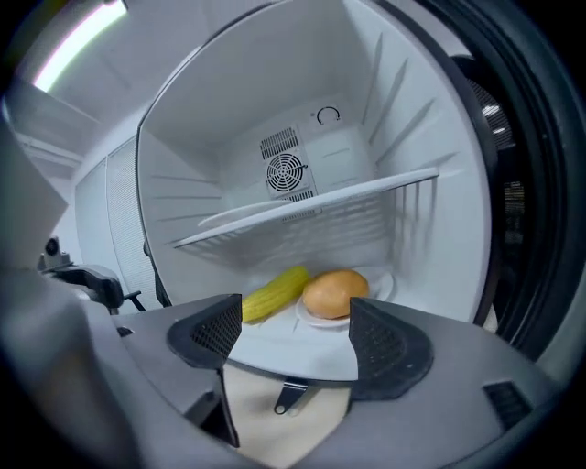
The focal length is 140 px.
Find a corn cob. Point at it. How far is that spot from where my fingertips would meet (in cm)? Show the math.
Where the fingertips would meet: pixel (285, 296), depth ≈ 10.7 cm
Corn cob: pixel (286, 287), depth ≈ 24.4 cm
Ahead = object depth - fingertip depth = 24.4 - 10.7 = 13.7 cm
Right of the fingertips ≈ -0.8 cm
Down from the fingertips ≈ 4.9 cm
Total distance = sqrt(ahead^2 + right^2 + down^2) = sqrt(13.7^2 + (-0.8)^2 + 4.9^2) = 14.6 cm
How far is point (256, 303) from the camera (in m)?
0.216
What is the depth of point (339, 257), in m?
0.274
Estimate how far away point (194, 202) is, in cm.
25.0
